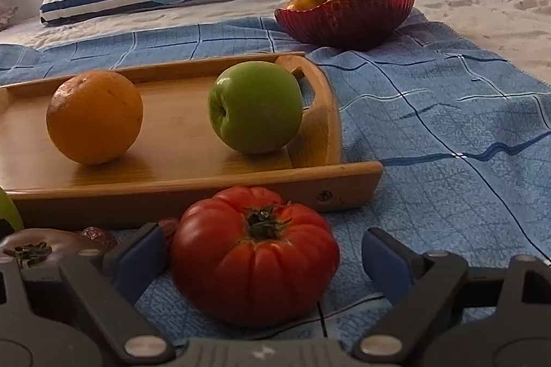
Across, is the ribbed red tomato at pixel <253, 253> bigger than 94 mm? No
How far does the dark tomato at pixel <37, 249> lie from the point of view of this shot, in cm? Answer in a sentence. The range from the camera to the dark tomato at pixel <37, 249> is 11.8 cm.
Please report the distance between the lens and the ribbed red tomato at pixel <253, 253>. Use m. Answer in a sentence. The distance from the camera to the ribbed red tomato at pixel <253, 253> is 0.129 m.
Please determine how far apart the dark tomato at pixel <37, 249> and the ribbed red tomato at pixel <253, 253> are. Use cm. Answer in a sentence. As the crow flies, the dark tomato at pixel <37, 249> to the ribbed red tomato at pixel <253, 253> is 7.5 cm.
